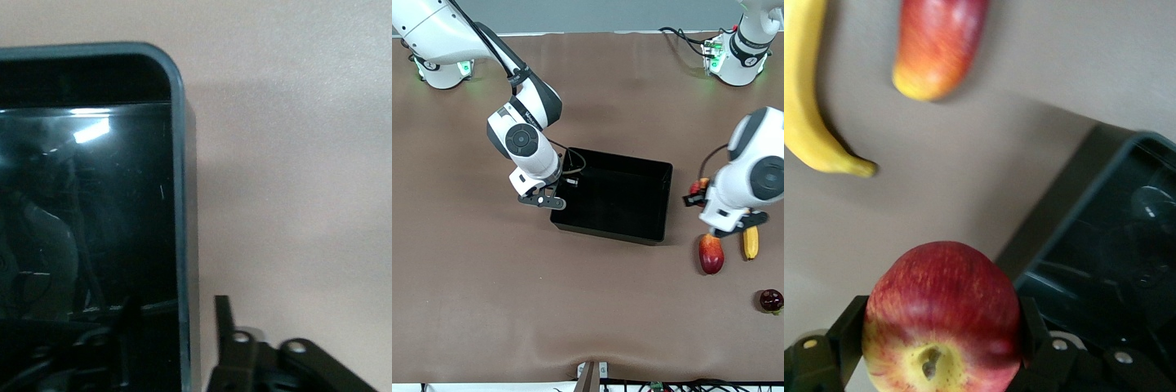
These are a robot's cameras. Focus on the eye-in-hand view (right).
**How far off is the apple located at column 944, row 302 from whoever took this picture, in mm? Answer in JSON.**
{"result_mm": 122}

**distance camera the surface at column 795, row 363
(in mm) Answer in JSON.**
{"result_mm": 96}

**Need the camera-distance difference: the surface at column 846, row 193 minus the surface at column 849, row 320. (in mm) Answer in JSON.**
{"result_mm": 220}

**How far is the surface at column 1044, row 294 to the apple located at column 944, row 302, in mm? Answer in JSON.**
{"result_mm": 281}

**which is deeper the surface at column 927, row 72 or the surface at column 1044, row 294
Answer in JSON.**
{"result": "surface at column 1044, row 294"}

